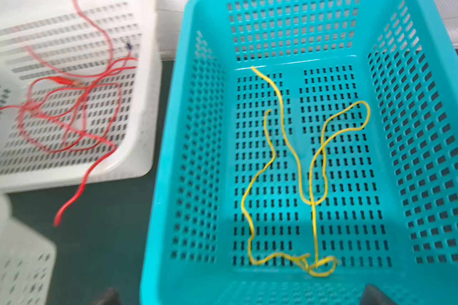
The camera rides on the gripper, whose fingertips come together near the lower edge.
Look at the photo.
Query: Tell me which way, left or right, the TCP should go for the blue basket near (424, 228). Tell me briefly.
Result: My answer: right.
Query: Along the approach axis only, how far from the fingertips to the blue basket? (Unit: metres) No need to be exact. Tell me briefly.
Result: Approx. 0.11 m.
